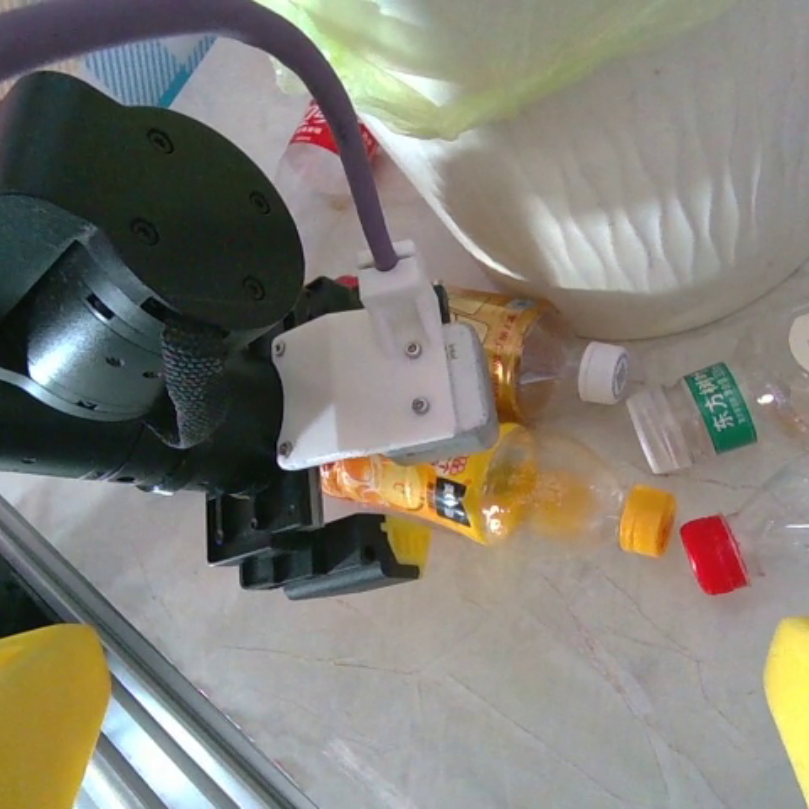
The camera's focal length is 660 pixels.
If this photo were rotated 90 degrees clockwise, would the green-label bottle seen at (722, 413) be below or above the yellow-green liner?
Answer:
Below.
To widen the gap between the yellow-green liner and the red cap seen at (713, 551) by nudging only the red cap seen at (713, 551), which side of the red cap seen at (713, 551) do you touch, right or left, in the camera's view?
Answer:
Left.
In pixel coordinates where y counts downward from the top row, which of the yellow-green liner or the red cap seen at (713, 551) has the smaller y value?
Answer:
The yellow-green liner.
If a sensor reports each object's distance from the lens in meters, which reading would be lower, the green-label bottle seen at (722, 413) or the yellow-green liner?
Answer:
The yellow-green liner.
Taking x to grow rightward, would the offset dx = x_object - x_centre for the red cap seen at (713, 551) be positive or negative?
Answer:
Positive.
